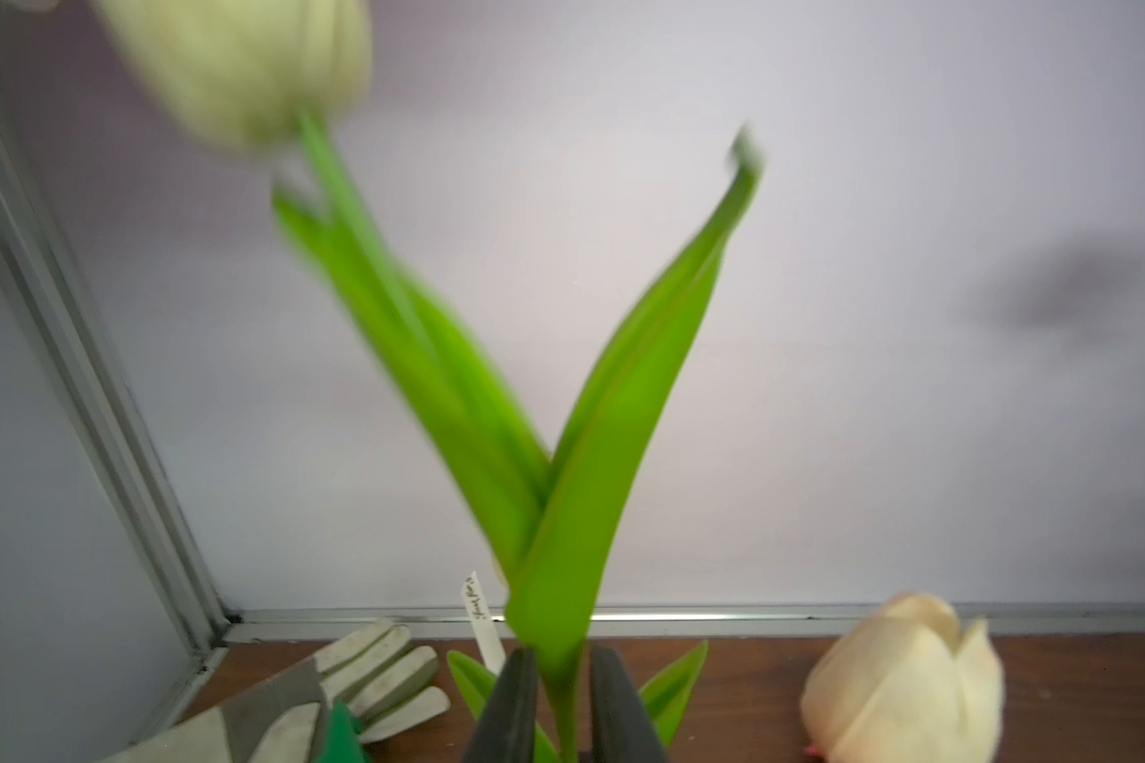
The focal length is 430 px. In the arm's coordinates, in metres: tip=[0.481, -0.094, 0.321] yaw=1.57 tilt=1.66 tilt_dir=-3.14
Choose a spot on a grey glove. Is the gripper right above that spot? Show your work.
Grey glove: at (340, 680)
Going straight down, the gripper lands at: (558, 657)
Offset right in the picture ≈ -0.200 m
Offset up in the picture ≈ 0.216 m (measured parallel to the ground, though from here the point appears below the landing spot)
Picture right, in the arm's axes = (cos(yaw), sin(yaw)) = (cos(1.57), sin(1.57)) = (0.001, 1.000)
Picture up, in the arm's axes = (-sin(yaw), cos(yaw)) = (-1.000, 0.001)
Move = offset right * picture right + offset up * picture up = -0.200 * (0.001, 1.000) + 0.216 * (-1.000, 0.001) = (-0.216, -0.200) m
New position = tip + move = (0.481, -0.094) + (-0.216, -0.200) = (0.265, -0.294) m
Distance to move = sqrt((-0.216)^2 + (-0.200)^2) = 0.294 m
Lined up (within 0.02 m)? 0.294 >= 0.02, so no
